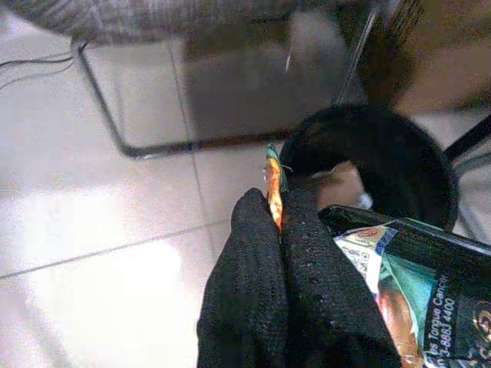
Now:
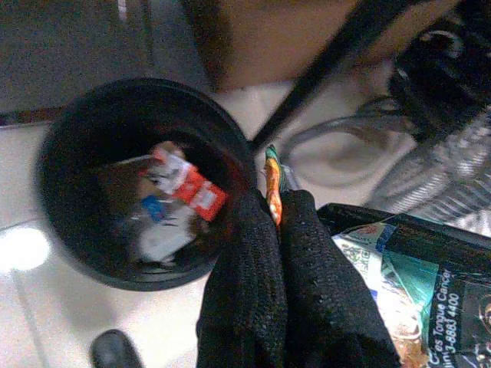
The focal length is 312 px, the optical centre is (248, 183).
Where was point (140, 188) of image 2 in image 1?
[321, 198]
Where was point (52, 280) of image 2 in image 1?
hidden
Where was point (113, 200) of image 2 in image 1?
hidden
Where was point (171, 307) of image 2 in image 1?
hidden
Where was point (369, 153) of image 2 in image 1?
out of view
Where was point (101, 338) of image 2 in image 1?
hidden
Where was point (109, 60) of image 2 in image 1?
[296, 95]
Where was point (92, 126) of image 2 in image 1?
[306, 138]
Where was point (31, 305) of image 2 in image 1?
hidden
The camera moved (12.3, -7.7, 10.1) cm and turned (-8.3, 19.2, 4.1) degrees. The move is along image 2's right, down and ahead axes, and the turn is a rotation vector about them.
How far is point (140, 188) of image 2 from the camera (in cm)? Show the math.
Match in image 1: (321, 198)
Lens distortion: small
Corrected for the turn = (321, 198) rotated by (8.3, -19.2, -4.1) degrees = (214, 151)
Parallax in x = 214 − 140 = 74 px
Pixels from centre = 214 − 248 = -34 px
Depth = (focal length × move right − pixels from centre × move ahead) / parallax = (312 × 12.3 − (-34) × 10.1) / 74 = (3837.6 − (-343.4)) / 74 = 4181 / 74 = 56.5 cm
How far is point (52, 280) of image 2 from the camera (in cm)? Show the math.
Match in image 1: hidden, so can't triangulate
Estimated depth ≈ 52.8 cm
